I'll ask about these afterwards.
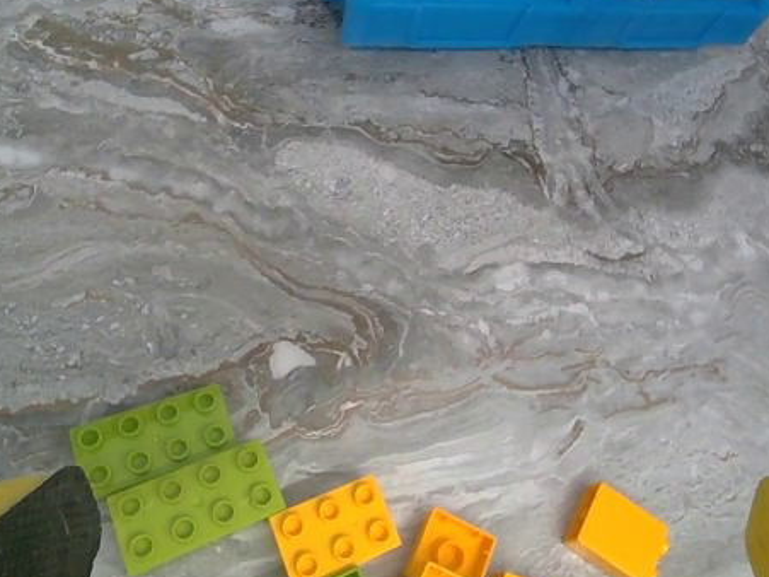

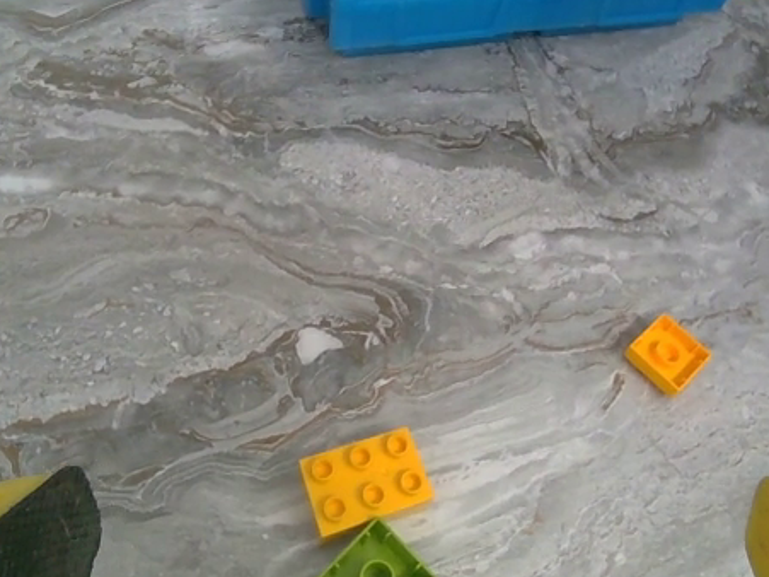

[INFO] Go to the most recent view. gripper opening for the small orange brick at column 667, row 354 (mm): 33
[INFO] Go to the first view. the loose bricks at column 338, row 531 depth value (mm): 277
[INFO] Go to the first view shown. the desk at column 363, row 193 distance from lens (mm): 382
